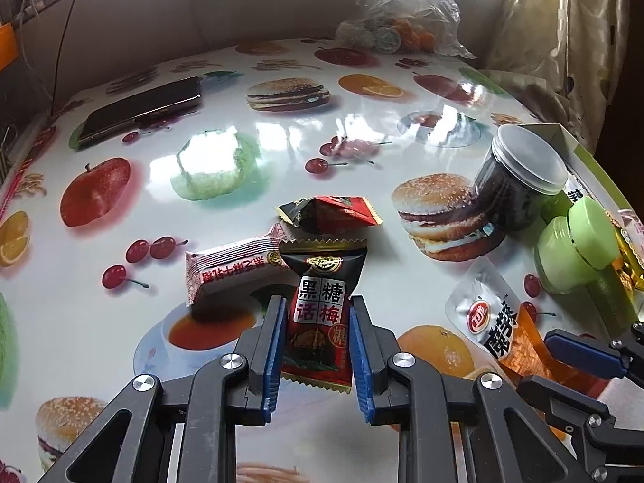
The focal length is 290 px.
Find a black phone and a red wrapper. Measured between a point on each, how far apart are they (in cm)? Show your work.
Black phone: at (140, 110), depth ≈ 25.4 cm
Red wrapper: at (216, 269), depth ≈ 14.4 cm
Offset in the image plane ≈ 20.1 cm
Depth offset = 25.4 - 14.4 = 11.0 cm
Straight-line distance = √(offset in the image plane² + depth offset²) = √(20.1² + 11.0²) = 22.9 cm
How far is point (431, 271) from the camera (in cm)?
16.5
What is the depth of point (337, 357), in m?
0.10
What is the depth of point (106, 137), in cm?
24.1
